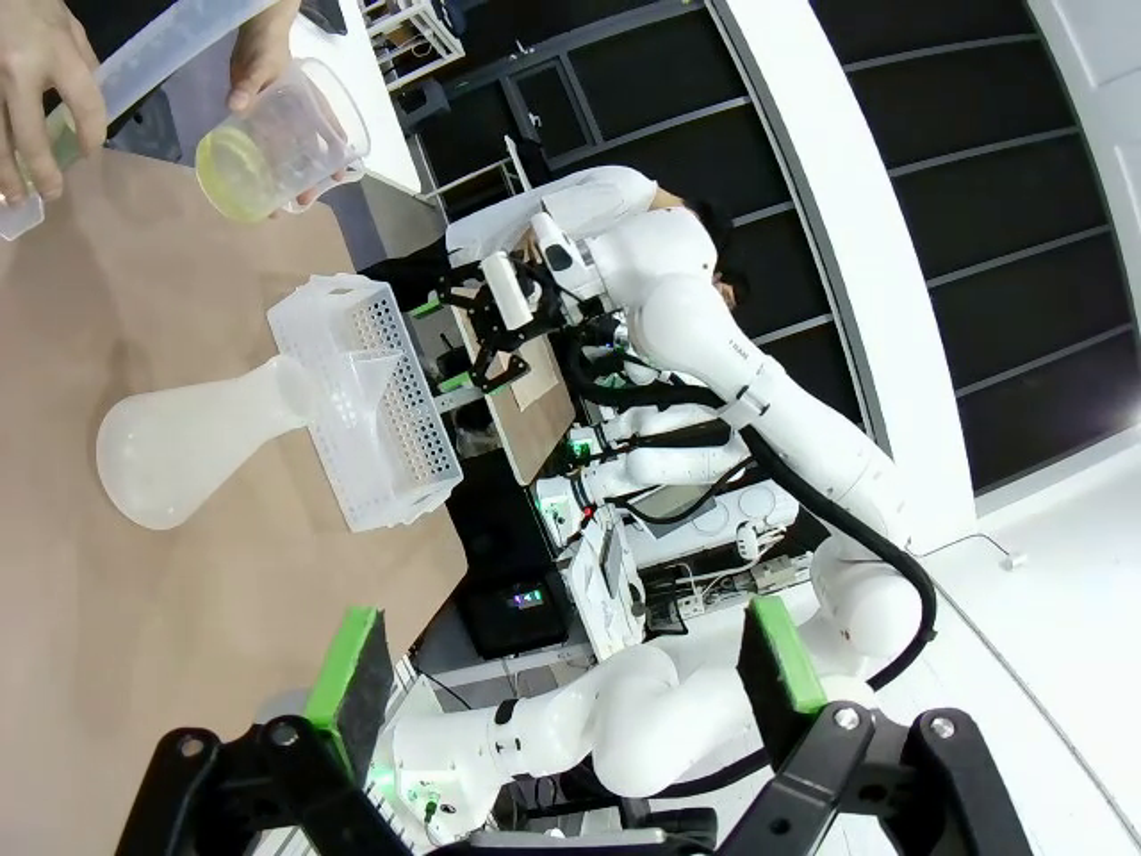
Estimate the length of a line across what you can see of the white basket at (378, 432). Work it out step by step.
Actual size ~ 29.3 cm
Edges: (317, 277), (412, 519)
Apparent size = sqrt((412 - 317)**2 + (519 - 277)**2) = 260 px
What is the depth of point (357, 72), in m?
1.166
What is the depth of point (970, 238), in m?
3.778
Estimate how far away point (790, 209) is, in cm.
422.5
